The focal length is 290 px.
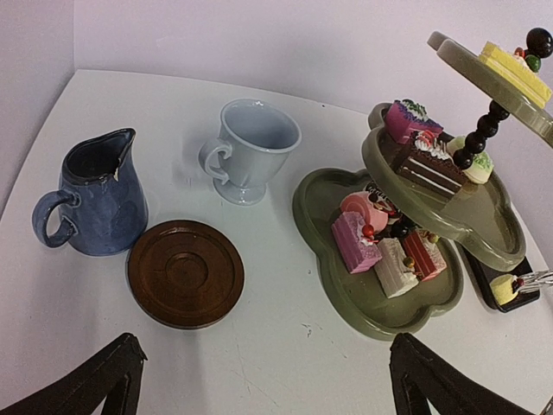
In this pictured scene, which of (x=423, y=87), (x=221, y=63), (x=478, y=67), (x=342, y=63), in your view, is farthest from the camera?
(x=423, y=87)

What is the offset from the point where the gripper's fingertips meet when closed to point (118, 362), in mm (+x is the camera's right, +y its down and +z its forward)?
(-47, -2, -17)

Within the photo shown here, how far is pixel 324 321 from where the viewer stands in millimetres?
281

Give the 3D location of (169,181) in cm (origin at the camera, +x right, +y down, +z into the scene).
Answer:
(-11.5, -2.5, 33.1)

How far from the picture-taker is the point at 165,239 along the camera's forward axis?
0.27 meters

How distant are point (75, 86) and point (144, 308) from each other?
0.39 metres

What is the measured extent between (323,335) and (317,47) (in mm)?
481

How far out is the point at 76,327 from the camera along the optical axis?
7.82 inches

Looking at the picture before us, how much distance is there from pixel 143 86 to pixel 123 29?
0.11m

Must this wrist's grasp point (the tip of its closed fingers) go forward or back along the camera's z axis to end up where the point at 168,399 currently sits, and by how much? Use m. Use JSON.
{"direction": "forward", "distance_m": 0.097}

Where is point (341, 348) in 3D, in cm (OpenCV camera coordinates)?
(7.4, 14.7, 26.5)

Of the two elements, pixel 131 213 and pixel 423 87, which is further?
pixel 423 87

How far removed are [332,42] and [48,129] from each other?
0.50m

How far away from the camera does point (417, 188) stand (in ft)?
0.80

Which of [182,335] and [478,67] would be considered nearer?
[478,67]

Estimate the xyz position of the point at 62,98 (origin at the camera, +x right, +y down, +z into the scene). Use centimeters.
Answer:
(-31.7, -16.0, 35.8)

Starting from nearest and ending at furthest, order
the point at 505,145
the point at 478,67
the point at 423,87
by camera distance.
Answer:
the point at 478,67 → the point at 423,87 → the point at 505,145

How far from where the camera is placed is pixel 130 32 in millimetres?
406

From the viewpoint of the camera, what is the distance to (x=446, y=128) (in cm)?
71.2

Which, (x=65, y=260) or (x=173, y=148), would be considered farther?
(x=173, y=148)

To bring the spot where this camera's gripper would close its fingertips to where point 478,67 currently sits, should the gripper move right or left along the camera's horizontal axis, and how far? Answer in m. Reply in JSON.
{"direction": "right", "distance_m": 0.146}

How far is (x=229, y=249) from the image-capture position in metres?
0.29

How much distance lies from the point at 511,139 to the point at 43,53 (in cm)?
116.5

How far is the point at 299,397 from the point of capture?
0.731ft

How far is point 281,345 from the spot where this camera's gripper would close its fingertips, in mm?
177

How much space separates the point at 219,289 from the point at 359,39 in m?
0.51

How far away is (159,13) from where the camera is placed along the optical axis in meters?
0.39
